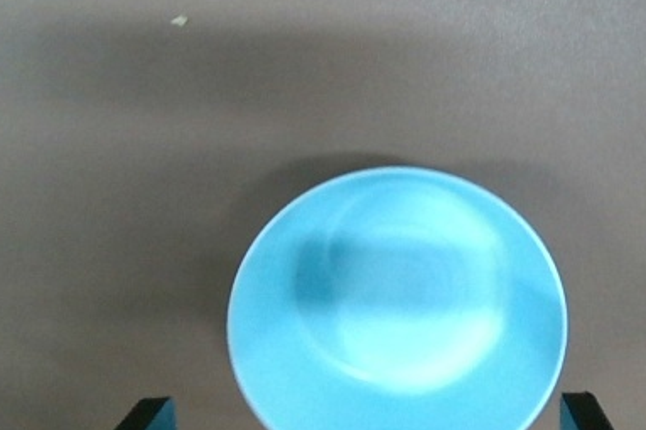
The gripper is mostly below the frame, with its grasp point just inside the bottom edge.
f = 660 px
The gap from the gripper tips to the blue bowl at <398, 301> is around 4.4 inches.
